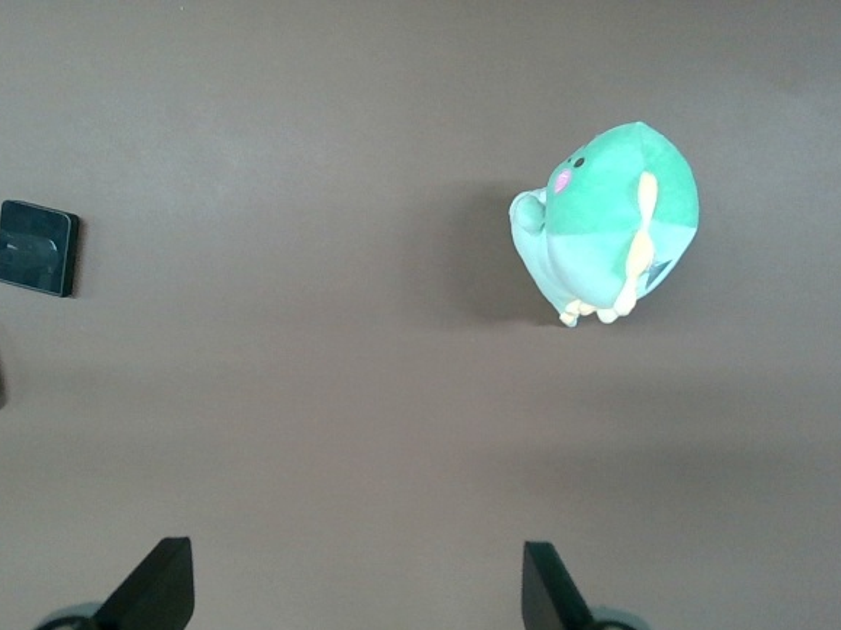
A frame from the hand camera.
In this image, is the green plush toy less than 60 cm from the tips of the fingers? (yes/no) yes
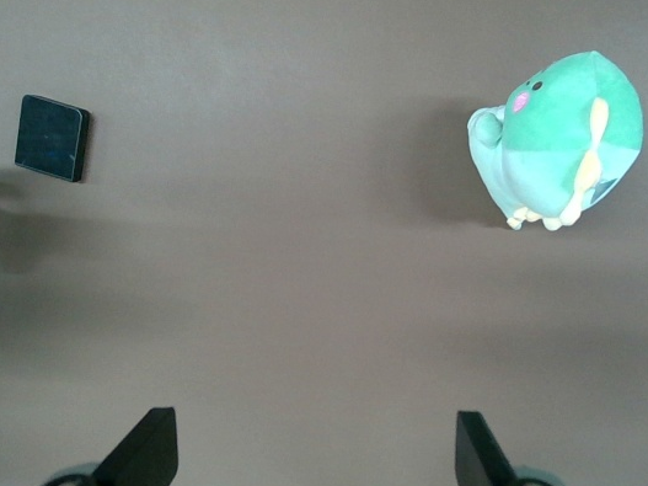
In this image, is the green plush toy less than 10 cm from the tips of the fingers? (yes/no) no
